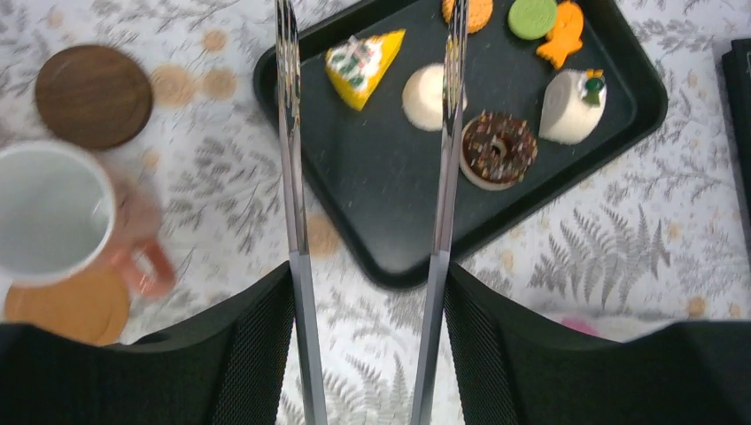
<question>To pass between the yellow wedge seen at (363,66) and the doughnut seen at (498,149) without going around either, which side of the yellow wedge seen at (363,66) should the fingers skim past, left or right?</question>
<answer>right</answer>
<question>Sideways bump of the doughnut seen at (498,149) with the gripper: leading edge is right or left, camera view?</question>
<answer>right</answer>
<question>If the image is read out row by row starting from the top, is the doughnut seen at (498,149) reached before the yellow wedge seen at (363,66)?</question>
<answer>no</answer>
